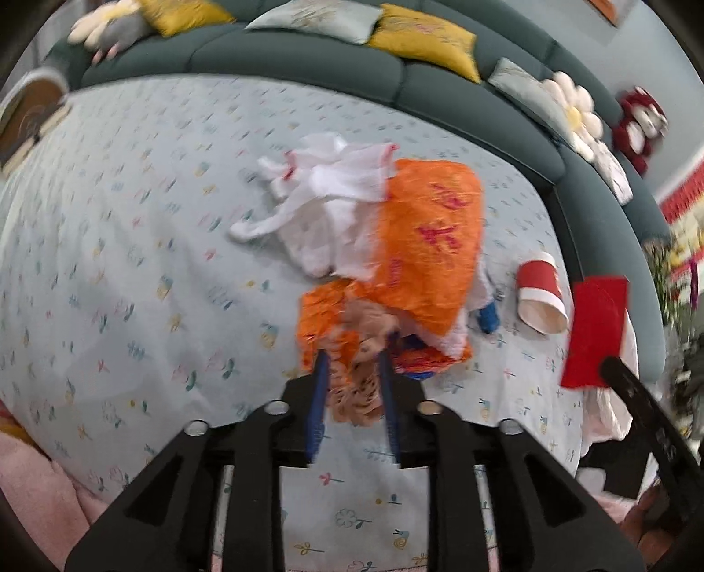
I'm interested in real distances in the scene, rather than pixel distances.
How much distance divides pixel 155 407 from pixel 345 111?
0.422m

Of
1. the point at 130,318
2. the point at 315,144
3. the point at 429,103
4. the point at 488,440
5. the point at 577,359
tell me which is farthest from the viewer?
the point at 429,103

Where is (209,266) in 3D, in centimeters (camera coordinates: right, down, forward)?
(-11.5, -1.6, 19.5)

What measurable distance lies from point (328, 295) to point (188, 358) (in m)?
0.115

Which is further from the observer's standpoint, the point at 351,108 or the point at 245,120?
the point at 351,108

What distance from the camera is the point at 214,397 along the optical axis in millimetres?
157

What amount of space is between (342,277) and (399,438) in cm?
15.1

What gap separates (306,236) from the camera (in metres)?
0.211

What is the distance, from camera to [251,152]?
0.260 meters

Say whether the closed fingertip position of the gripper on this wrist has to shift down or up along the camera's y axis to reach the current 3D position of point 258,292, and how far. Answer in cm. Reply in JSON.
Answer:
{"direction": "up", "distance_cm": 3.0}

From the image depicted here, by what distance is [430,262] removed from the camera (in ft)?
0.570

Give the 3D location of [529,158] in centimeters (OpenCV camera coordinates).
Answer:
(61.5, -44.7, 72.2)

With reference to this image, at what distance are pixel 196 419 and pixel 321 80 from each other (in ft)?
2.730

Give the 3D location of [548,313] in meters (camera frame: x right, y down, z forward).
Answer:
(0.207, 0.028, 0.233)

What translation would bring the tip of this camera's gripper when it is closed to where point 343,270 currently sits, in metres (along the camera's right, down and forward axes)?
(-0.007, -0.047, 0.075)

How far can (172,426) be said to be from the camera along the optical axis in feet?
0.453

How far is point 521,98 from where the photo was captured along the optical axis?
2.234 feet

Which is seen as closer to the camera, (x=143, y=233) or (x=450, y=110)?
(x=143, y=233)

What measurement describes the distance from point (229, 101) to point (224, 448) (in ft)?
1.370

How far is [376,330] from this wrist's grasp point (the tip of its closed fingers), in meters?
0.018

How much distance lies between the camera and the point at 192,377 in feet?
0.518

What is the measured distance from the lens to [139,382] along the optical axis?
0.467 feet

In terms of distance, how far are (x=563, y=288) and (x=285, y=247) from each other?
37.2cm

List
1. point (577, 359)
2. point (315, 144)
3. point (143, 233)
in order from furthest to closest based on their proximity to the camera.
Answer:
point (315, 144)
point (143, 233)
point (577, 359)

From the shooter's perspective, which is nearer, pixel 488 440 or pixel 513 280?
pixel 488 440

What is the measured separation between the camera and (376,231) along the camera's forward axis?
0.190 m

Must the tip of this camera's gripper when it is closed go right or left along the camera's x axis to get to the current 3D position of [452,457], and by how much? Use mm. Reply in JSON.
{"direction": "right", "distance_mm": 25}
